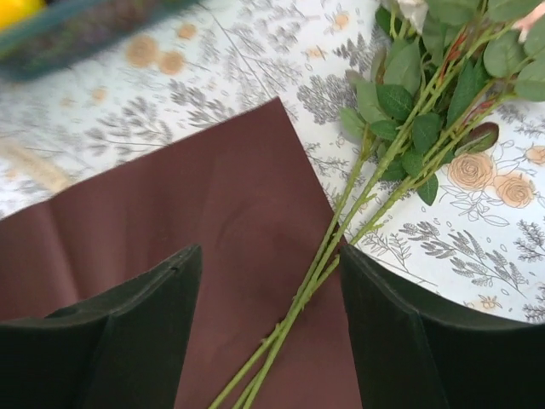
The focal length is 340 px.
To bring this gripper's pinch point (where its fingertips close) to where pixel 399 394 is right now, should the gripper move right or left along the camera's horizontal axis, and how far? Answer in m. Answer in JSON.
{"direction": "right", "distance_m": 0.032}

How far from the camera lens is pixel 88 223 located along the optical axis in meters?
0.34

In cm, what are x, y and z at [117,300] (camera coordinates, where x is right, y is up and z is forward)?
(-4.0, -2.3, 8.5)

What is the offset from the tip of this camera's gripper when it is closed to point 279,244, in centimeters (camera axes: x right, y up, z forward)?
(0.8, -1.5, 16.2)

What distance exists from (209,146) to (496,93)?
262 mm

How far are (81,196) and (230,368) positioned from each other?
0.754 ft

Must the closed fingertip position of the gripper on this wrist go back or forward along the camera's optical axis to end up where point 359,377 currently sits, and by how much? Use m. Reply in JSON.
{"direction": "back", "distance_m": 0.033}

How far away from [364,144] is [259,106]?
0.371 feet

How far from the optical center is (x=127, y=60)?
1.212ft

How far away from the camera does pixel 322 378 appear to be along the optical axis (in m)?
0.29

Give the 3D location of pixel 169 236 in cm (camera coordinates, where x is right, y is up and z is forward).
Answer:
(-10.2, -2.8, 32.9)

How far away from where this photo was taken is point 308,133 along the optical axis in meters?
0.33

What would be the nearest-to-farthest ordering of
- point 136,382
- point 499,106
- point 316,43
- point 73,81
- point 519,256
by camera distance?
point 136,382, point 519,256, point 499,106, point 316,43, point 73,81

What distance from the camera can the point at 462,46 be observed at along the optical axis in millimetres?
264

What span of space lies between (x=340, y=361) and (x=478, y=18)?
0.980 feet

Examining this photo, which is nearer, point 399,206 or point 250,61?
point 399,206

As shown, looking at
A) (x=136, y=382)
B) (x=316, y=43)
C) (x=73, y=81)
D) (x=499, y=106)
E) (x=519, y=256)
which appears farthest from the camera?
(x=73, y=81)

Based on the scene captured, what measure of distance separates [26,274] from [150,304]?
1.120 ft

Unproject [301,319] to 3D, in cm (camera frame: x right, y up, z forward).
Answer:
(2.5, -10.0, 29.8)

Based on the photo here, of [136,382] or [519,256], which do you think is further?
[519,256]

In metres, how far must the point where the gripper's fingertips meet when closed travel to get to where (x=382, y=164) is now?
0.17

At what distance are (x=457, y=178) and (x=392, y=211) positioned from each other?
6.5cm

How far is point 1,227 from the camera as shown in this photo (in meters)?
0.35

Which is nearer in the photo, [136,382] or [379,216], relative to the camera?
[136,382]

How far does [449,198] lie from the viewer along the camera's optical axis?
0.30 metres

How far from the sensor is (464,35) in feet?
0.86

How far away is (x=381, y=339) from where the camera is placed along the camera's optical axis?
9.2 cm
